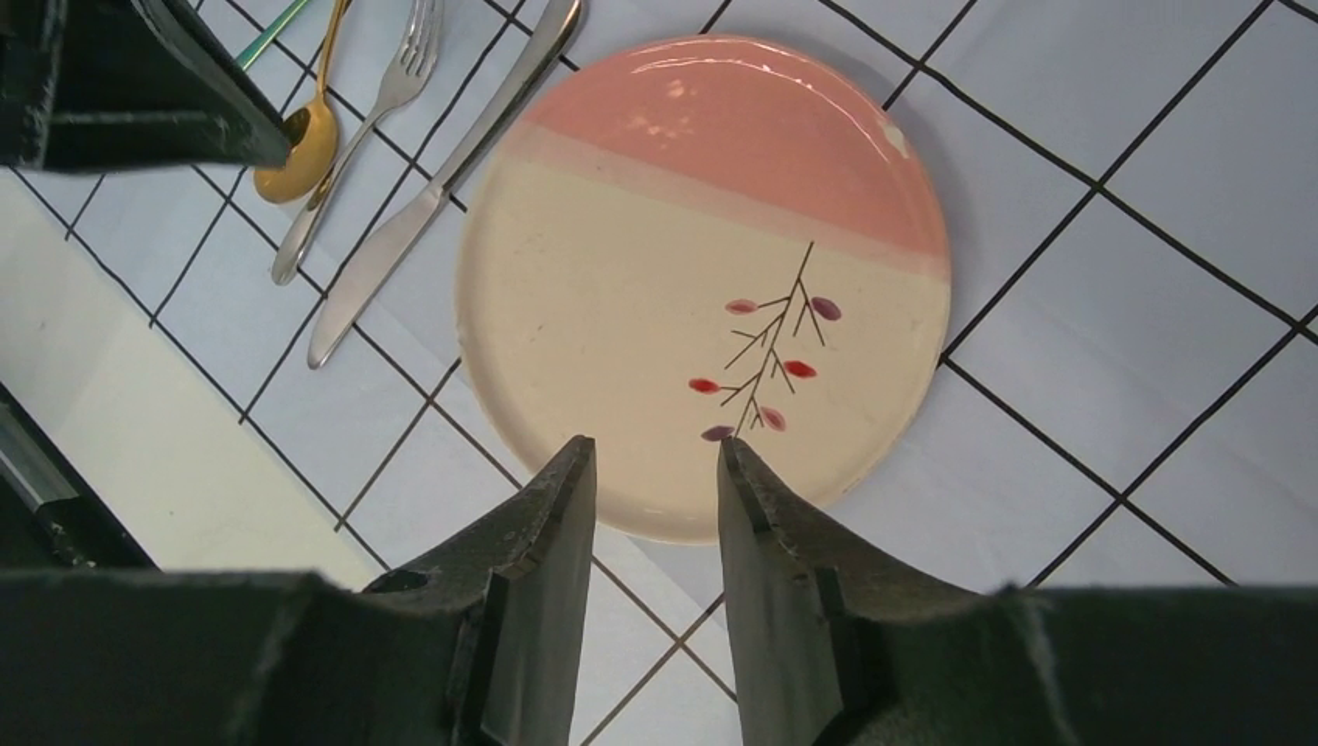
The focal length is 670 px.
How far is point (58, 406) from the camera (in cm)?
39.7
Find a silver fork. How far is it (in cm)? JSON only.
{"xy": [409, 70], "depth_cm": 32.4}
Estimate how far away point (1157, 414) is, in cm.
24.3
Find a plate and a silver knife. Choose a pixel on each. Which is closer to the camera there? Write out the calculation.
Plate: at (701, 294), depth ~ 28.2 cm
Silver knife: at (381, 252), depth ~ 33.2 cm
Comparison: 28.2 < 33.2
Closer: plate
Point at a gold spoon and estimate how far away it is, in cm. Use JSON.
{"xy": [313, 117], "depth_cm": 33.1}
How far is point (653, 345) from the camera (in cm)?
28.9
